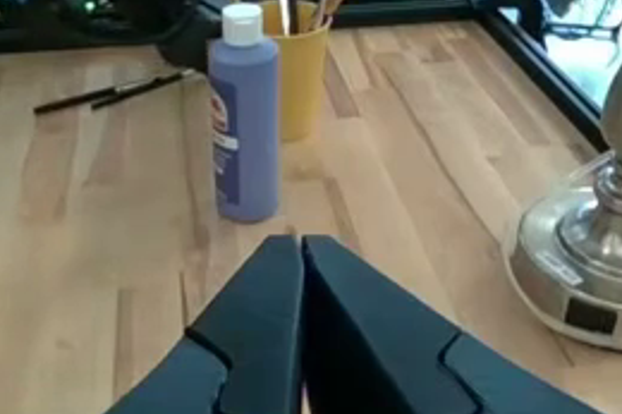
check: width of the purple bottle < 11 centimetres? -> yes
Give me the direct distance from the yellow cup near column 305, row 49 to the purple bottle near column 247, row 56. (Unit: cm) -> approximately 12.5 centimetres
